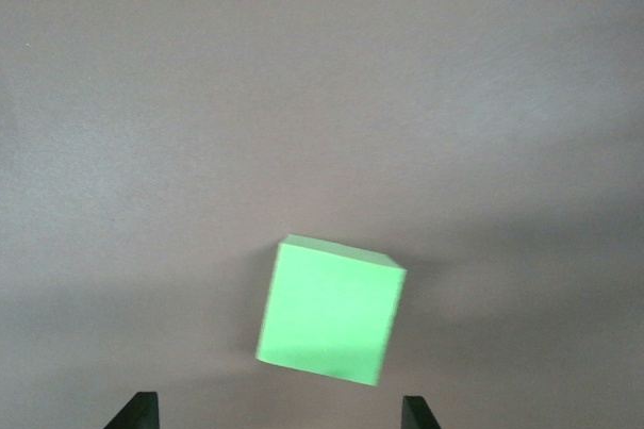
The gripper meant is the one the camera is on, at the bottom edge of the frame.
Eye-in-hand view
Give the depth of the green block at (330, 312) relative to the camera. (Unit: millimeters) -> 199
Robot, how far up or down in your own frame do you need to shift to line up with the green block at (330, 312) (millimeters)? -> 34 up
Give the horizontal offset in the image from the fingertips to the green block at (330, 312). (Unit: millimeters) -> 22 right
